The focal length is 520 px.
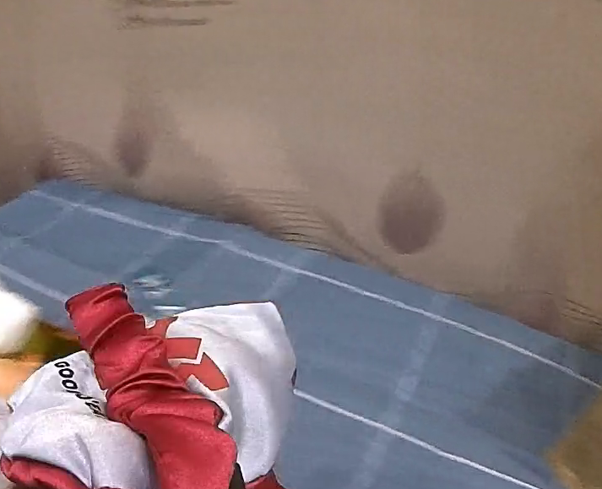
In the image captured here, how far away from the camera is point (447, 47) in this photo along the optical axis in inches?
13.92

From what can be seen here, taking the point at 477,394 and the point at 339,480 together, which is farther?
the point at 477,394

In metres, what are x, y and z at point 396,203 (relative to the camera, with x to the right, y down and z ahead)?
(0.081, -0.035, 0.434)

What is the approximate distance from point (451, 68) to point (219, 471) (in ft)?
1.143

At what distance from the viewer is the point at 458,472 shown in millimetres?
286

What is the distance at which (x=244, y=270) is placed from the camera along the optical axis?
43.9 centimetres

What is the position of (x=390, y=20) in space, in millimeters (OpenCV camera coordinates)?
(73, -166, 358)

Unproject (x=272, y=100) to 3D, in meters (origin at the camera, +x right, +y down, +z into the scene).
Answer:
(-0.020, -0.121, 0.427)

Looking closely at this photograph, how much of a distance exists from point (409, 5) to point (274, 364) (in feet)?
1.034

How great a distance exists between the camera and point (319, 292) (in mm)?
422

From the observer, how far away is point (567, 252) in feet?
1.265

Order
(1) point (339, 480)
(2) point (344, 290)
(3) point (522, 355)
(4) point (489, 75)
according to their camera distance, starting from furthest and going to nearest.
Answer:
(2) point (344, 290) → (3) point (522, 355) → (4) point (489, 75) → (1) point (339, 480)

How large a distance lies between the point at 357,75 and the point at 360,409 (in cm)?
24.5

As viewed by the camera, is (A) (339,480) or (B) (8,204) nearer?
(A) (339,480)

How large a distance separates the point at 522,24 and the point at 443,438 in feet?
0.932

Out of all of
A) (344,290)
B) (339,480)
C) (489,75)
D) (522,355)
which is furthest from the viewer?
(344,290)

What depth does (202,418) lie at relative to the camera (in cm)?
9.9

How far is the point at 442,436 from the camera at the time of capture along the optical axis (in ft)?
1.014

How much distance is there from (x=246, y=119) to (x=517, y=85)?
227mm

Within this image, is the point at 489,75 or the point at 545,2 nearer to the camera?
the point at 545,2

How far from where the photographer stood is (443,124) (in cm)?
38.6

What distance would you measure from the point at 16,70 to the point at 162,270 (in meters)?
0.310

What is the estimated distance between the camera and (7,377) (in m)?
0.257
